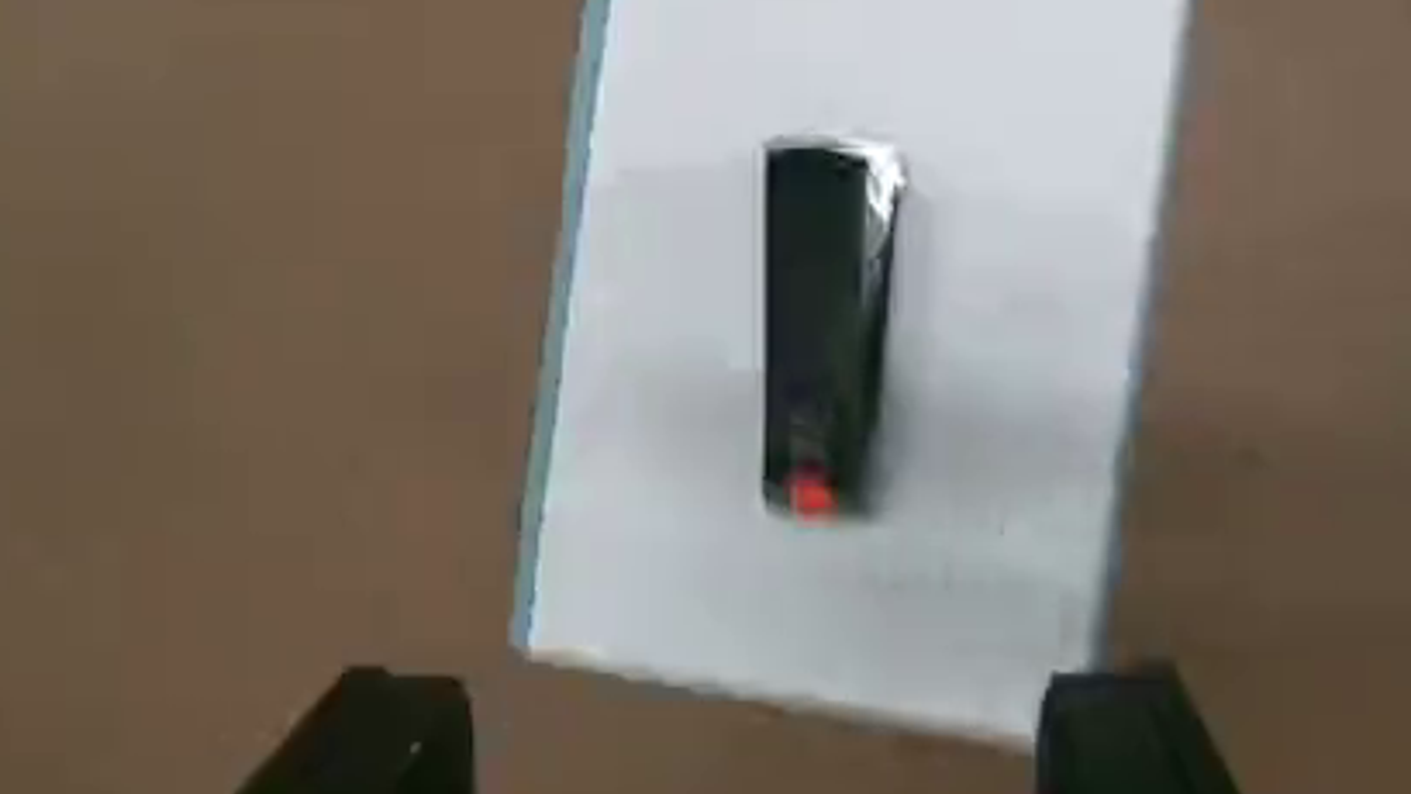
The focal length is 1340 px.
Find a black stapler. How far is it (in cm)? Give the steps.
Position in the image: (829, 333)
Edge pixels: (834, 139), (834, 509)
Apparent span = 509 − 139 = 370 px
True span ≈ 12.4 cm
Depth = focal length × true span / apparent span = 1340 × 12.4 / 370 = 44.9 cm
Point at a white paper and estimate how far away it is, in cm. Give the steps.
Position in the image: (1026, 122)
Edge pixels: (559, 251), (1144, 332)
Apparent span = √((1144 − 559)² + (332 − 251)²) = 591 px
True span ≈ 21.8 cm
Depth = focal length × true span / apparent span = 1340 × 21.8 / 591 = 49.4 cm
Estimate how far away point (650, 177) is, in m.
0.498
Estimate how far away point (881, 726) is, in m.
0.495
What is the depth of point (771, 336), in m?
0.424
